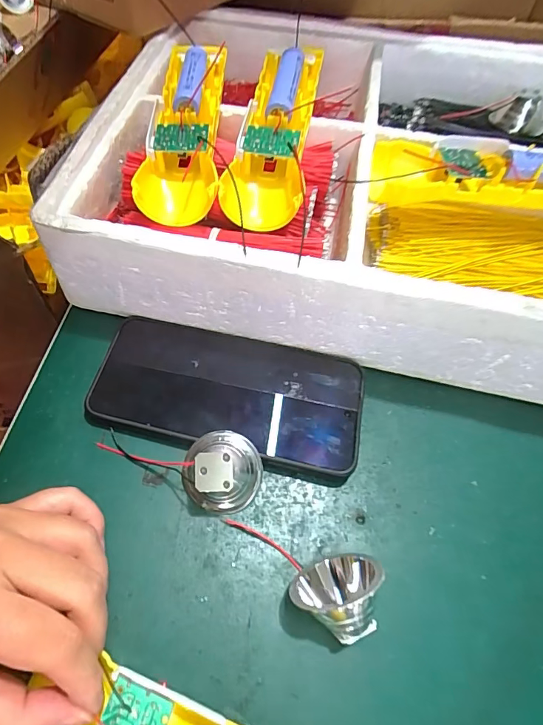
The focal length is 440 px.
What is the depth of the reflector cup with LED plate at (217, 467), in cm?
24.0
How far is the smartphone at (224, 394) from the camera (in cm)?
28.1
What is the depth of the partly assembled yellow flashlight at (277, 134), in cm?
30.1
